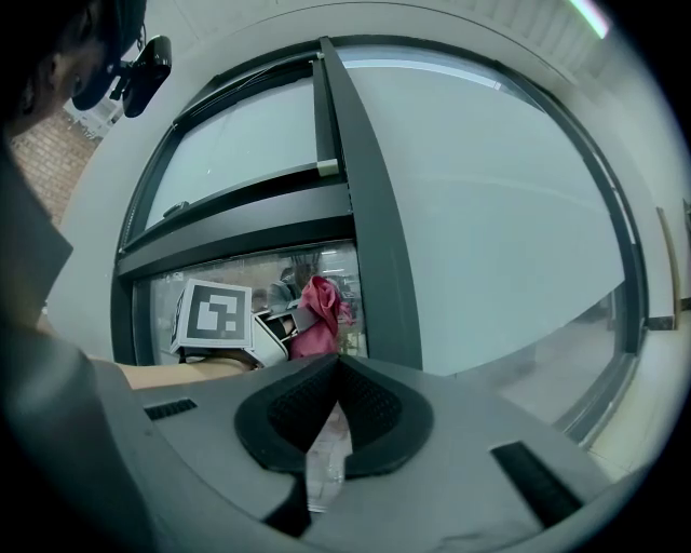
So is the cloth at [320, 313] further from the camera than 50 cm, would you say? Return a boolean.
false

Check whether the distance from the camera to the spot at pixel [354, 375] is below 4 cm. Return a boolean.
false

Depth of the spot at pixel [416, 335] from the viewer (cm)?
17.6

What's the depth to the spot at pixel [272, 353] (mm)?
169

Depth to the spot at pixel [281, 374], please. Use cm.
7.4

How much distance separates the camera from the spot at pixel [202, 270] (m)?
0.373

